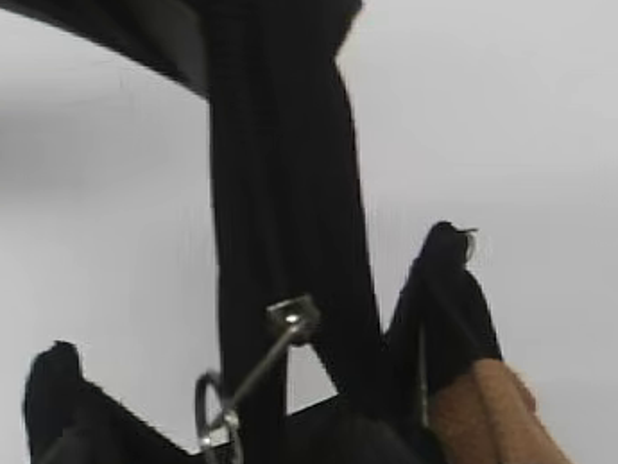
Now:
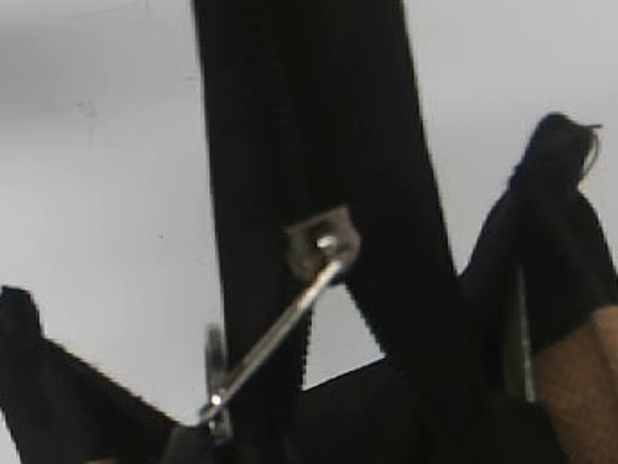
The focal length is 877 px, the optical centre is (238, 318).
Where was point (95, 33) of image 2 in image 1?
[79, 117]
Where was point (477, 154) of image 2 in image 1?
[408, 230]
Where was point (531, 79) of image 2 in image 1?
[453, 167]
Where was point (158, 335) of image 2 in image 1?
[135, 382]
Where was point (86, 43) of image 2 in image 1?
[71, 126]
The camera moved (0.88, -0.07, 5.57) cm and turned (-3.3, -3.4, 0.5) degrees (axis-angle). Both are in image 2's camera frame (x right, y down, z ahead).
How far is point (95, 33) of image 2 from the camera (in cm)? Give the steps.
Same point in image 1: (79, 117)
Lens distortion: small
Without the rotation = (79, 117) rotated by (3.3, 3.4, -0.5) degrees = (128, 66)
Parallax in x = 128 − 95 = 33 px
Pixels from centre = 128 − 238 = -110 px
Depth = (focal length × move right − pixels from centre × move ahead) ÷ parallax = (877 × 0.88 − (-110) × 5.57) ÷ 33 = (771.76 − (-612.7)) ÷ 33 = 1384.46 ÷ 33 = 42.0 cm
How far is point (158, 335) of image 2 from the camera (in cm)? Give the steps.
Same point in image 1: (135, 382)
Lens distortion: small
Without the rotation = (135, 382) rotated by (3.3, 3.4, -0.5) degrees = (188, 332)
Parallax in x = 188 − 158 = 30 px
Pixels from centre = 188 − 238 = -50 px
Depth = (focal length × move right − pixels from centre × move ahead) ÷ parallax = (877 × 0.88 − (-50) × 5.57) ÷ 30 = (771.76 − (-278.5)) ÷ 30 = 1050.26 ÷ 30 = 35.0 cm
